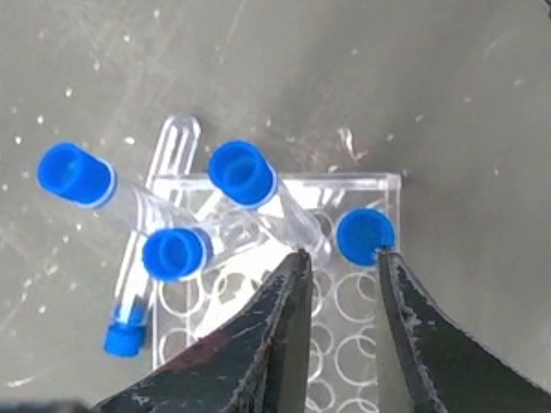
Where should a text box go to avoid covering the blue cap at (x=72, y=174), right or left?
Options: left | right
right
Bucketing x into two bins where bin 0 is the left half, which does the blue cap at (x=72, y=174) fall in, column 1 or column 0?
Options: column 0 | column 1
column 0
